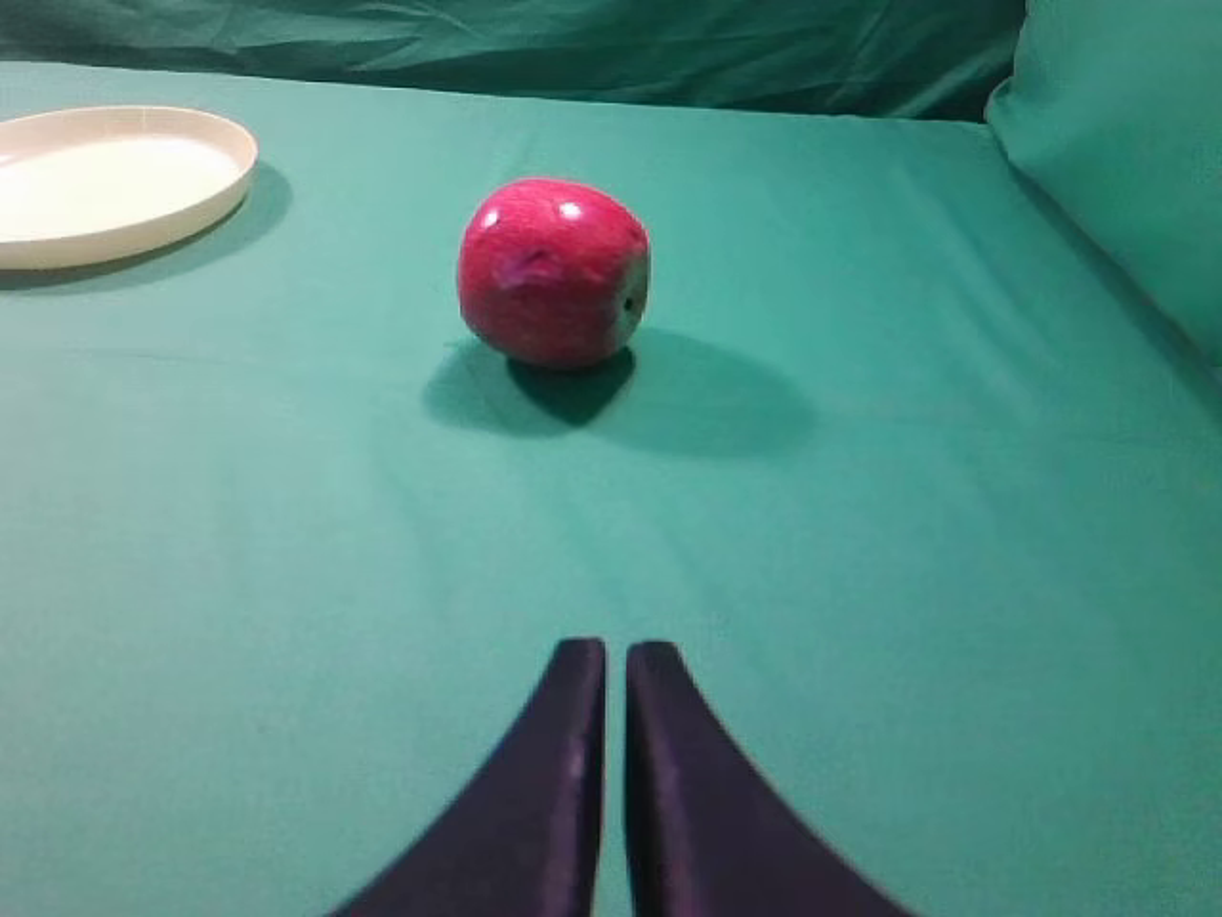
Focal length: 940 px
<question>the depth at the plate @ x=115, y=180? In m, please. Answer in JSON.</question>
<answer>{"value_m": 0.549}</answer>
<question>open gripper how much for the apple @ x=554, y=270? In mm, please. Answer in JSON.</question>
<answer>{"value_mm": 79}</answer>
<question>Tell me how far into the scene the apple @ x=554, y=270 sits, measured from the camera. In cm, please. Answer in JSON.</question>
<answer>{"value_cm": 36.4}</answer>
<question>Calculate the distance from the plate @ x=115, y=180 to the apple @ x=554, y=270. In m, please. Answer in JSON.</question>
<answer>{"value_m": 0.333}</answer>
